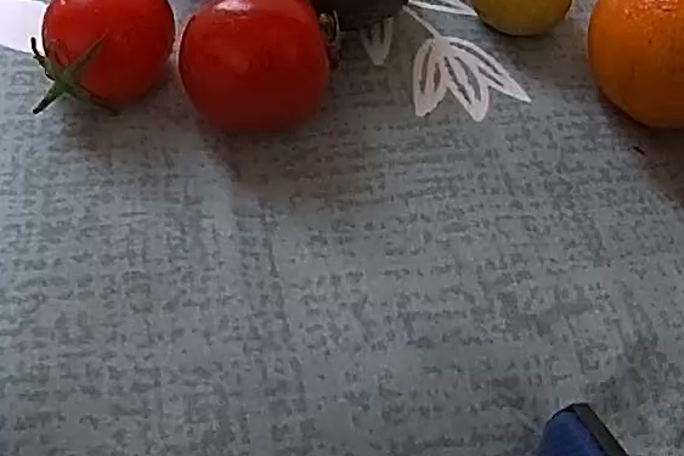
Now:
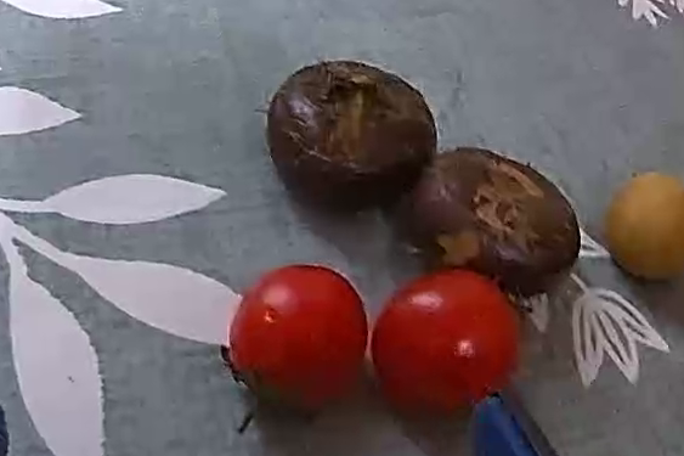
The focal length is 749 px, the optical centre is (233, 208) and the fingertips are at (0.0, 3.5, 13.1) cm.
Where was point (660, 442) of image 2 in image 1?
[507, 181]
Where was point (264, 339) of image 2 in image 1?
[61, 25]
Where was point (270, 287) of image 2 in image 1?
out of view
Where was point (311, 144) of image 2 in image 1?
out of view
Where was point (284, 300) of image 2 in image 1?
out of view
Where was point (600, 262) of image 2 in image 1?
[463, 18]
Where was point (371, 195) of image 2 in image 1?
out of view
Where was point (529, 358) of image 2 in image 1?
[359, 86]
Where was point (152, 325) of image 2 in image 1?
out of view
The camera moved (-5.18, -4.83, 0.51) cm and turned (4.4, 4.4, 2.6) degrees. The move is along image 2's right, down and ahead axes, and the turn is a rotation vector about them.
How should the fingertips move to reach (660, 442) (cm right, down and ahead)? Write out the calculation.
In image 1: (507, 181)
Lens distortion: too large to triangulate
Depth: about 14.0 cm
Right of the camera: about 9.4 cm
Down from the camera: about 5.1 cm
From the fingertips = (right, down, depth) - fingertips = (9.4, 5.1, 14.0) - (0.0, 3.5, 13.1) = (9.4, 1.6, 0.9) cm
Would the fingertips close on that exact spot? no
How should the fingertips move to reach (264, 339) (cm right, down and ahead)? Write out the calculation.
In image 1: (61, 25)
Lens distortion: small
Without the rotation = (61, 25) rotated by (-4.4, -4.4, -2.6) degrees = (-5, 91)
Shift in x = -5 - 264 = -269 px
Pixels from centre = -5 - 233 = -238 px
Depth = (focal length * move right - pixels from centre * move ahead) / shift = (749 * (-5.18) - (-238) * 0.51) / (-269) = (-3879.82 - (-121.38)) / (-269) = -3758.44 / (-269) = 14.0 cm
Right of the camera = (x - centre x) * depth / focal length = (264 - 233) * 14.0 / 749 = 0.6 cm
Down from the camera = (y - centre y) * depth / focal length = (339 - 208) * 14.0 / 749 = 2.4 cm
From the fingertips = (right, down, depth) - fingertips = (0.6, 2.4, 14.0) - (0.0, 3.5, 13.1) = (0.6, -1.1, 0.9) cm
Would the fingertips close on that exact spot? maybe
